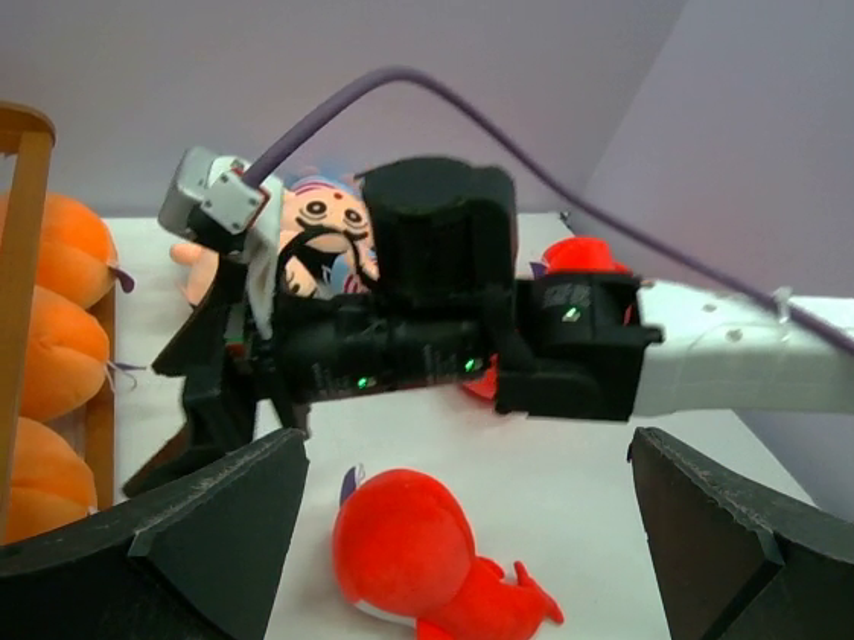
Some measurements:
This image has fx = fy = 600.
<question>If someone meant to list the orange toy near (52, 483) and the red toy near (407, 563) from right to left but mistakenly went left to right, which would they name first, the red toy near (407, 563) or the orange toy near (52, 483)?</question>
<answer>The orange toy</answer>
<question>If I exchange the positions of the red toy near (407, 563) and the orange toy near (52, 483), which way does the orange toy near (52, 483) travel in this photo, right or left?</question>
<answer>Right</answer>
